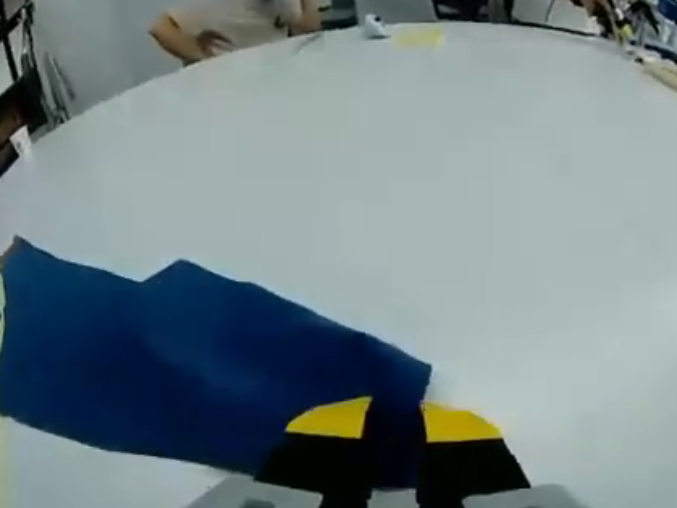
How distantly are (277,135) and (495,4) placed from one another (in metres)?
2.053

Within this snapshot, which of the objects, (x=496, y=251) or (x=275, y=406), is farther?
(x=496, y=251)

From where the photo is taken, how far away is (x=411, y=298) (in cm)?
15.9

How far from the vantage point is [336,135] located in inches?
11.44

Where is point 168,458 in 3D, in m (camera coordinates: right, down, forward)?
(-0.078, 0.089, 0.118)

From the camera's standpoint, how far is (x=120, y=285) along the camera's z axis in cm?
19.8

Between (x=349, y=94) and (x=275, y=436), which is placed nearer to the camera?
(x=275, y=436)

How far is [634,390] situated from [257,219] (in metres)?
0.235

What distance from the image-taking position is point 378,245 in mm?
188

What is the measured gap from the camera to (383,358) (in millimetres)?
130

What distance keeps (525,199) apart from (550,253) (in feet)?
0.158

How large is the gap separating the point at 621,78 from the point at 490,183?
0.479 m

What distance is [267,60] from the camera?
0.578 m

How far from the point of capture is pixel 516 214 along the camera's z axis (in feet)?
0.613

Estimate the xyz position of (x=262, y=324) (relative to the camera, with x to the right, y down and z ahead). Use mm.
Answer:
(-35, 32, 152)

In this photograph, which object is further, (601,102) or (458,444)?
(601,102)

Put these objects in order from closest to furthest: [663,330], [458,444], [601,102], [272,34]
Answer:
[458,444] → [663,330] → [601,102] → [272,34]

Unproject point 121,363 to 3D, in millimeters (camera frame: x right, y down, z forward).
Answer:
(-111, 54, 141)

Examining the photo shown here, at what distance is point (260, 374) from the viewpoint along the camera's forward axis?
0.133 metres

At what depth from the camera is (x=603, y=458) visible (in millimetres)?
85

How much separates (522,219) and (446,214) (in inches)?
1.87

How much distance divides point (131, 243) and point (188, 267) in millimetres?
91

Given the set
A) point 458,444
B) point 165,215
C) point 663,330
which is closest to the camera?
point 458,444
